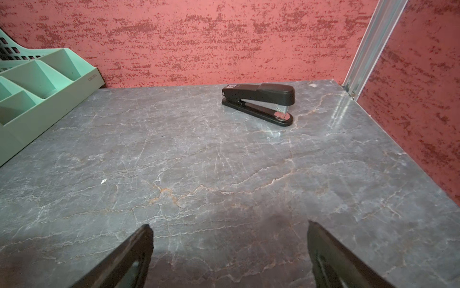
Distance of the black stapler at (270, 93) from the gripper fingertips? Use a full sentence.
The black stapler lies roughly 234 millimeters from the fingertips.

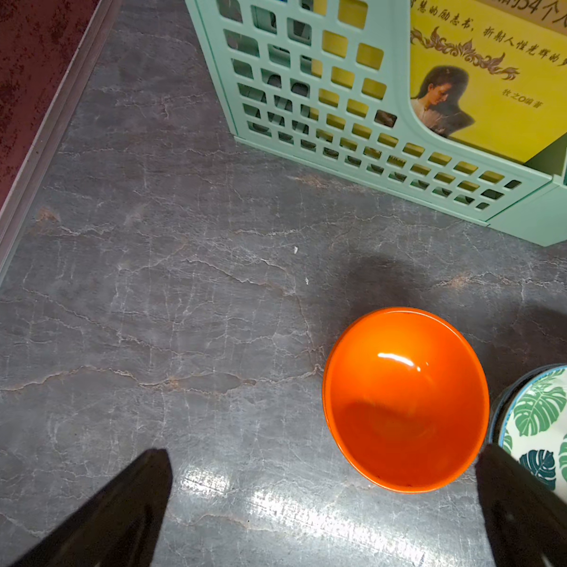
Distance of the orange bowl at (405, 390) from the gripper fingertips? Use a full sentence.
The orange bowl lies roughly 176 millimeters from the fingertips.

